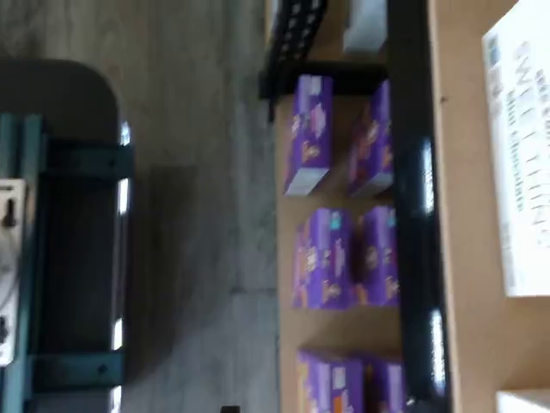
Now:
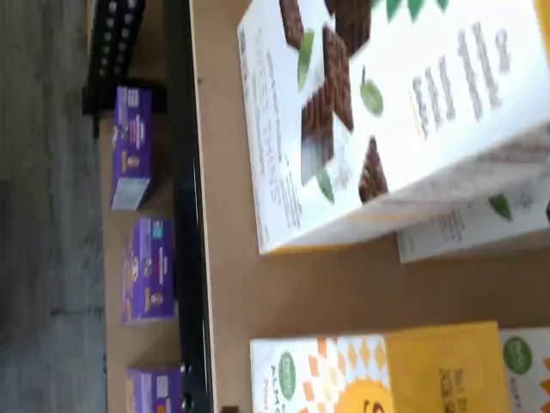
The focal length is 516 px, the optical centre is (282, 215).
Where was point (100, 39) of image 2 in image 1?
[283, 26]
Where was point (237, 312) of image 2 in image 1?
[482, 363]
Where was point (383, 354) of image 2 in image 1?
out of view
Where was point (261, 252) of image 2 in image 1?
[510, 294]
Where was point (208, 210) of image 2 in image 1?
[450, 246]
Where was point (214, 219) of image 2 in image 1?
[456, 256]
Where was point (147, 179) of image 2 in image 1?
[325, 169]
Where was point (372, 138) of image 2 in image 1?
out of view
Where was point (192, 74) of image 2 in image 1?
[430, 90]
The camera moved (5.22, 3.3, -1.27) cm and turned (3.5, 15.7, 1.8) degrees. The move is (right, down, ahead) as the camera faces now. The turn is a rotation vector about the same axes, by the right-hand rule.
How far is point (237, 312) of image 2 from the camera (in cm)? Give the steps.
Same point in image 1: (482, 363)
Lens distortion: small
Corrected for the turn = (482, 363) rotated by (-3.5, -15.7, -1.8) degrees = (338, 383)
Disparity in x = 338 − 237 = 101 px
Pixels from centre = 338 − 282 = 56 px
Depth = (focal length × move right − pixels from centre × move ahead) ÷ disparity = (516 × 5.22 − 56 × (-1.27)) ÷ 101 = (2693.52 − (-71.12)) ÷ 101 = 2764.64 ÷ 101 = 27.4 cm
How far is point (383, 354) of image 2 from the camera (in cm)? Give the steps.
Same point in image 1: out of view, so can't triangulate
Estimated depth ≈ 15.6 cm
